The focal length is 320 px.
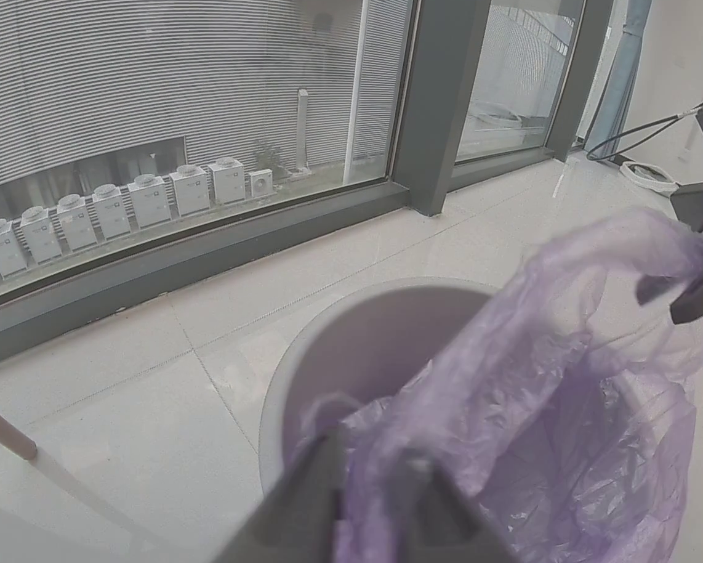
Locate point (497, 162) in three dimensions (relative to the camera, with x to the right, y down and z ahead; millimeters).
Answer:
(603, -483, 1192)

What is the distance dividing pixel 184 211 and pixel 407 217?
1.727 ft

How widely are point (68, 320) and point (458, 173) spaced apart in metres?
1.097

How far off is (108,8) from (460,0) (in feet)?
2.154

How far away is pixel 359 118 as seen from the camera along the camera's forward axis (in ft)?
2.294

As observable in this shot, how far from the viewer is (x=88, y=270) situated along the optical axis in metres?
0.457

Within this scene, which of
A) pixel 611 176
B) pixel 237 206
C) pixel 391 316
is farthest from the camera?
pixel 611 176

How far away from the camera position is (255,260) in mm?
604

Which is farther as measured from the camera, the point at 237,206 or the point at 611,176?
the point at 611,176

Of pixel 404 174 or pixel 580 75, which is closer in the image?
pixel 404 174

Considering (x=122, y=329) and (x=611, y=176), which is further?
(x=611, y=176)

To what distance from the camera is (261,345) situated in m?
0.459

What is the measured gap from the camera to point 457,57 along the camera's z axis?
579mm

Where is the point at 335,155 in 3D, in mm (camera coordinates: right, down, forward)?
(-39, -295, 717)

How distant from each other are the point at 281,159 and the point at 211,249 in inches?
9.59

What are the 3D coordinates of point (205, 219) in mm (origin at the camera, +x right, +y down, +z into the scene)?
(-284, -118, 584)

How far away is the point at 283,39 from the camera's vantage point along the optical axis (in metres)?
0.483

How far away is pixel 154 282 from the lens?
48.1 cm

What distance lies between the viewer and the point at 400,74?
684mm

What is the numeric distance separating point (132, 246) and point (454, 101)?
72.6 cm

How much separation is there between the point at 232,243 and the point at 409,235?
40.0 cm

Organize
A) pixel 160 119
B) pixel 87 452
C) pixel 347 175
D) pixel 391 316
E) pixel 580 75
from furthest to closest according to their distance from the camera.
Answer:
pixel 580 75
pixel 347 175
pixel 160 119
pixel 87 452
pixel 391 316

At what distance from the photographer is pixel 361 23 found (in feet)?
1.810
